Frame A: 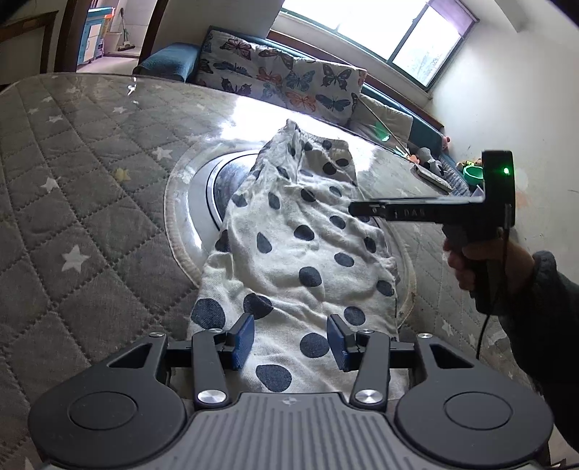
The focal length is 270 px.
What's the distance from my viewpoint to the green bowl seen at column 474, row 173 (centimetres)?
186.6 cm
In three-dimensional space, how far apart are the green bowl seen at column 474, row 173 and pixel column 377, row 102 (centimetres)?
105.2 cm
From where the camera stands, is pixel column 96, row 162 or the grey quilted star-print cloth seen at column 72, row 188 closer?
The grey quilted star-print cloth seen at column 72, row 188
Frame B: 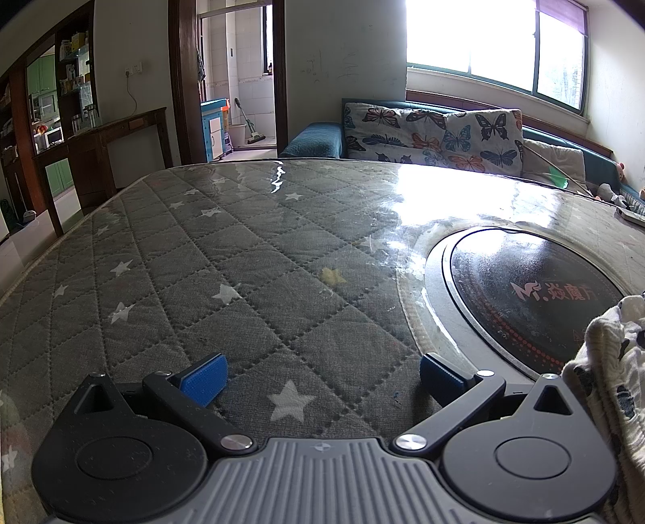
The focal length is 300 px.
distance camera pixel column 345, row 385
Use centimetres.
14.6 cm
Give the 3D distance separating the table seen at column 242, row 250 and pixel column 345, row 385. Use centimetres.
15.1 cm
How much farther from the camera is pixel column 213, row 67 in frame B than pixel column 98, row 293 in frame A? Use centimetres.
285.2 cm
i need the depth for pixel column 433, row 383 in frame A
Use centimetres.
6.1 cm
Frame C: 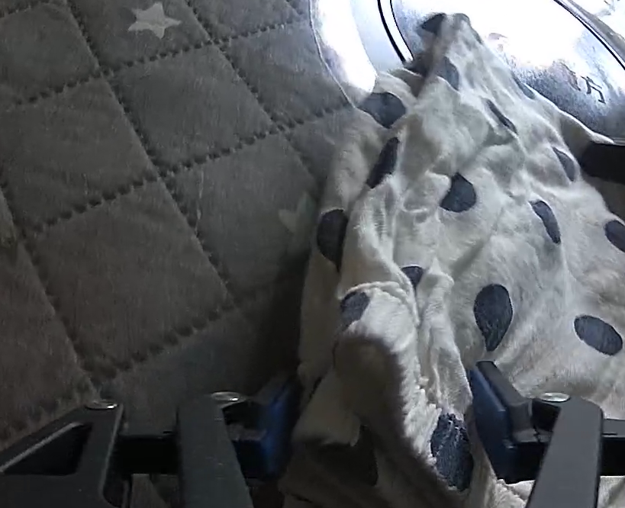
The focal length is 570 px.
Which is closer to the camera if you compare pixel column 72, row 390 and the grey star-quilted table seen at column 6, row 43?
Pixel column 72, row 390
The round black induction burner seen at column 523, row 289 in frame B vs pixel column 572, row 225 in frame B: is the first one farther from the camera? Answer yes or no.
No
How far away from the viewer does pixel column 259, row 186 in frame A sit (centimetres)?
25.3 cm
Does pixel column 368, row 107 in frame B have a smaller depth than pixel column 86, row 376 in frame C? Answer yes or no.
No
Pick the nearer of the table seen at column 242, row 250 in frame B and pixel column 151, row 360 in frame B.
Pixel column 151, row 360 in frame B
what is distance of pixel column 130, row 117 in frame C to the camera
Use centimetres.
19.6 cm
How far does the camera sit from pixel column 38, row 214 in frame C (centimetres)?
16.7 cm
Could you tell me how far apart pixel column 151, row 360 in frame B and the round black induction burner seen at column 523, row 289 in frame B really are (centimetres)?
27.6 cm
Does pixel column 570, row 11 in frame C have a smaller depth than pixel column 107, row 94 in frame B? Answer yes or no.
Yes
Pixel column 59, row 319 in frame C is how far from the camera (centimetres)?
15.5 cm
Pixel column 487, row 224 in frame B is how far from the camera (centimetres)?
29.9 cm
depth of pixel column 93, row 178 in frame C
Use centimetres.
18.0 cm
